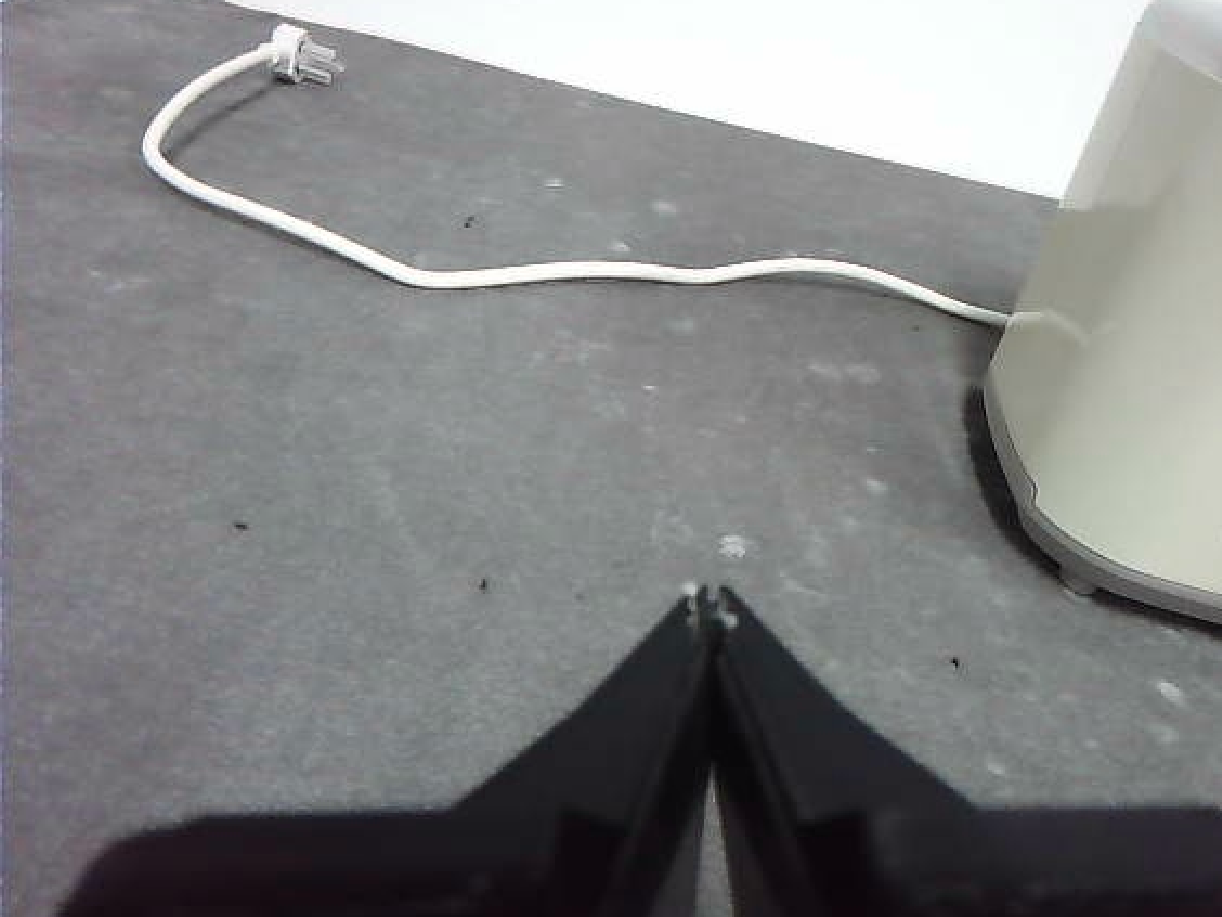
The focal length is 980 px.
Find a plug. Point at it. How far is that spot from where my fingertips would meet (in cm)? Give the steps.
Where the fingertips would meet: pixel (709, 620), depth ~ 13.3 cm
Plug: pixel (300, 61), depth ~ 60.7 cm
Forward = object depth - fingertip depth = 60.7 - 13.3 = 47.4 cm
Right of the fingertips ~ -25.2 cm
Down from the fingertips ~ -24.8 cm
Distance = sqrt(forward**2 + right**2 + down**2) = sqrt(47.4**2 + (-25.2)**2 + (-24.8)**2) = 59.1 cm
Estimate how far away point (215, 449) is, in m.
0.330
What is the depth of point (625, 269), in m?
0.488
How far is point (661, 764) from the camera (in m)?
0.088
